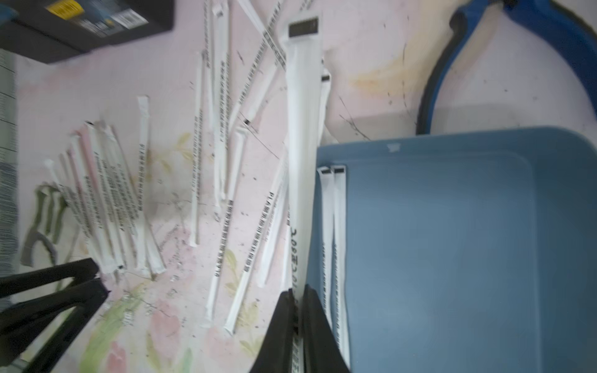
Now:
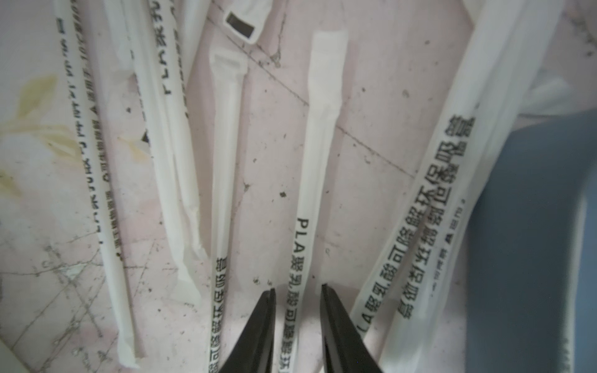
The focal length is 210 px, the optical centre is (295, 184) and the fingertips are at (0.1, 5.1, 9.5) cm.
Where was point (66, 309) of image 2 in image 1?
[175, 219]
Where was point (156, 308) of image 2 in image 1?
[206, 222]
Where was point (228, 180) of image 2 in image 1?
[236, 172]
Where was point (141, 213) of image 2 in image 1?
[207, 182]
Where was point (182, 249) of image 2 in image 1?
[218, 197]
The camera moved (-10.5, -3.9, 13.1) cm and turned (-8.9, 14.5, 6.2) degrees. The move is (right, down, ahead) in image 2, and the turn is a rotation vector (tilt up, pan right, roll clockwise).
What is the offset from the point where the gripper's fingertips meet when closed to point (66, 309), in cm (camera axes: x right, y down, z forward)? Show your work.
Same point in image 1: (175, 219)
Lens distortion: small
With the camera's turn undone = (175, 219) rotated by (8.9, -14.5, -6.2) degrees = (98, 208)
Parallax in y = 208 - 309 = -101 px
Pixels from centre = 208 - 184 = 24 px
Depth = (focal length · move down - pixels from centre · move ahead) / parallax = (210 · (-3.9) - 24 · 13.1) / (-101) = (-819 - 314.4) / (-101) = -1133.4 / (-101) = 11.2 cm
Right of the camera ≈ -12.3 cm
Down from the camera ≈ 6.3 cm
From the fingertips = (right, down, depth) - fingertips = (-12.3, 6.3, 11.2) - (0.1, 5.1, 9.5) = (-12.4, 1.2, 1.7) cm
Between the fingers? no
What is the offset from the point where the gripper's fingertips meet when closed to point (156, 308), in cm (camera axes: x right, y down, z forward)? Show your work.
Same point in image 1: (206, 222)
Lens distortion: small
With the camera's turn undone = (206, 222) rotated by (8.9, -14.5, -6.2) degrees = (141, 206)
Parallax in y = 206 - 308 = -102 px
Pixels from centre = 206 - 184 = 22 px
Depth = (focal length · move down - pixels from centre · move ahead) / parallax = (210 · (-3.9) - 22 · 13.1) / (-102) = (-819 - 288.2) / (-102) = -1107.2 / (-102) = 10.9 cm
Right of the camera ≈ -7.2 cm
Down from the camera ≈ 6.0 cm
From the fingertips = (right, down, depth) - fingertips = (-7.2, 6.0, 10.9) - (0.1, 5.1, 9.5) = (-7.3, 0.9, 1.4) cm
Between the fingers? no
